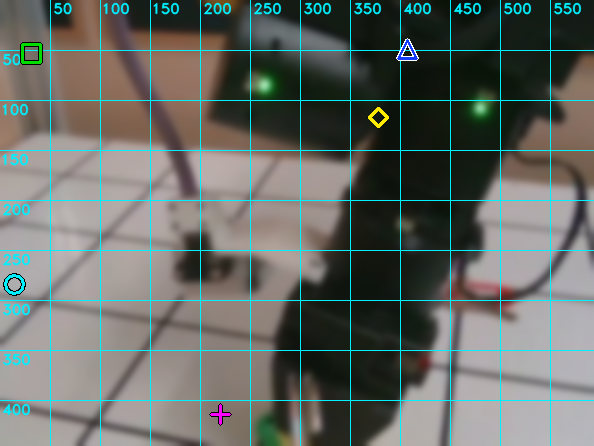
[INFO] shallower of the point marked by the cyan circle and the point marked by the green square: The point marked by the cyan circle.
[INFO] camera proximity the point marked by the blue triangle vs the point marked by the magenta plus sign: The point marked by the blue triangle.
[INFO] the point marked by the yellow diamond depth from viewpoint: 26.6 cm.
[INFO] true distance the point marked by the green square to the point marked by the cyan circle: 37.5 cm.
